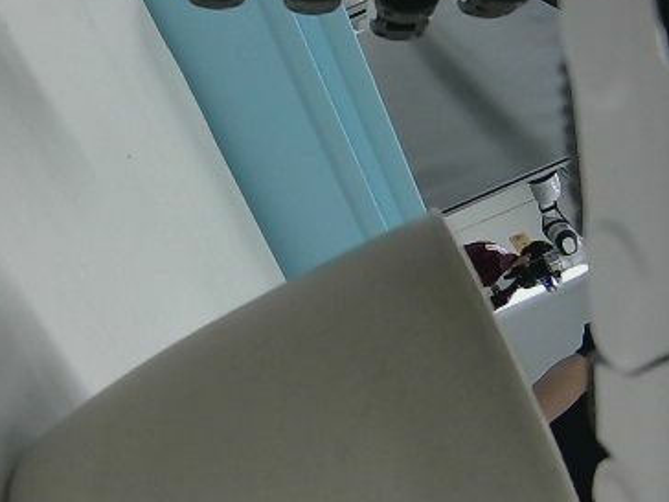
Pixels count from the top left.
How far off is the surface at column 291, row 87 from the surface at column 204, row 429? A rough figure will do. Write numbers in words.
forty-five centimetres

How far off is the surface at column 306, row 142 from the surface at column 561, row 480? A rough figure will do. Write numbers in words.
forty-seven centimetres

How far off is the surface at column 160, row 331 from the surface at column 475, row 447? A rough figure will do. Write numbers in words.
nineteen centimetres

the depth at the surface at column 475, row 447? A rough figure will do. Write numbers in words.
fifteen centimetres

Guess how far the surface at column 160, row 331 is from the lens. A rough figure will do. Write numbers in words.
thirty-two centimetres

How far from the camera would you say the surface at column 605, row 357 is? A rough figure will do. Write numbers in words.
ten centimetres

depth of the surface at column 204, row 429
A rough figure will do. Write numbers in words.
sixteen centimetres

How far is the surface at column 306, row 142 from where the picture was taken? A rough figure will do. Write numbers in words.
sixty-one centimetres

